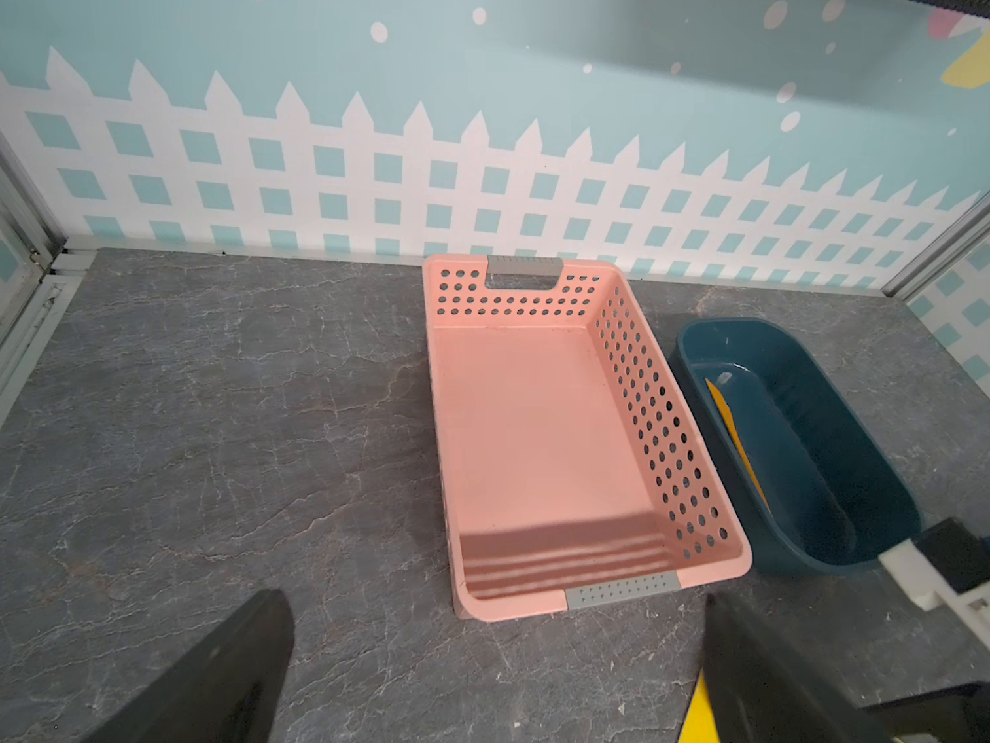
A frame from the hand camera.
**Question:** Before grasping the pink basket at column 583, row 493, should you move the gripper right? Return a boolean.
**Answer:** True

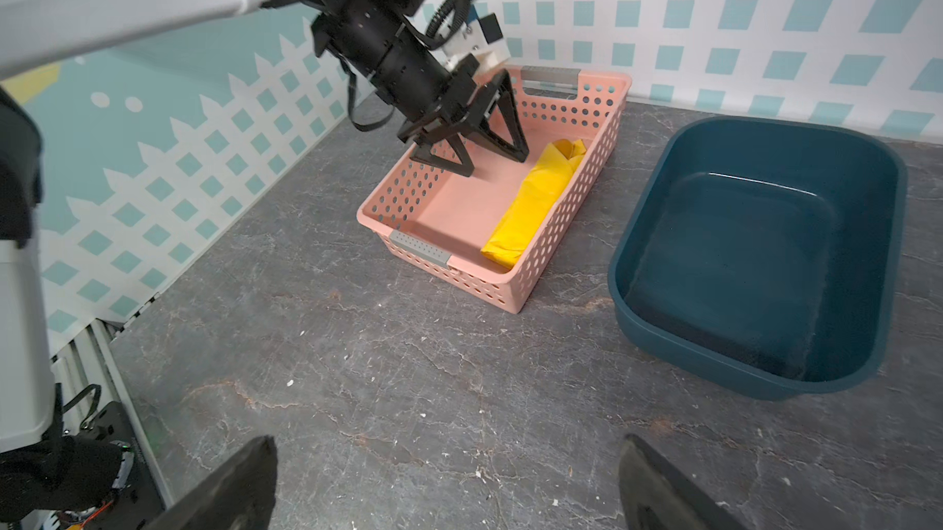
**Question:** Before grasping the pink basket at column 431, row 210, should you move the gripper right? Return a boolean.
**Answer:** False

